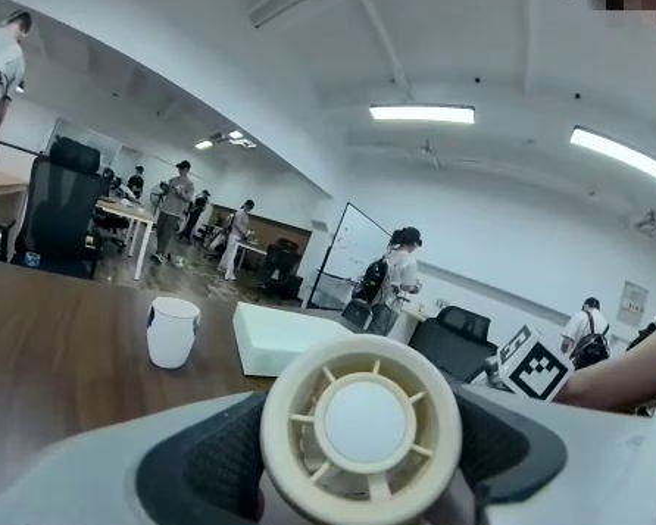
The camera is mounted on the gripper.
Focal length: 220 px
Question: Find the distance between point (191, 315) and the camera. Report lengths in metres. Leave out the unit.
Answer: 0.304

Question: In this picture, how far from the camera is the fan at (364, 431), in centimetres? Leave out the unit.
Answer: 5.8

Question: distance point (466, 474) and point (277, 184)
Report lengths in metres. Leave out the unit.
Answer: 5.314

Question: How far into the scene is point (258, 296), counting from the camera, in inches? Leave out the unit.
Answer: 138.8

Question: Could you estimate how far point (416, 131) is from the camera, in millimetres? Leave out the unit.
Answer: 2896

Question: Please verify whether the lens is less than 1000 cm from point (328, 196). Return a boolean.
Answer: True

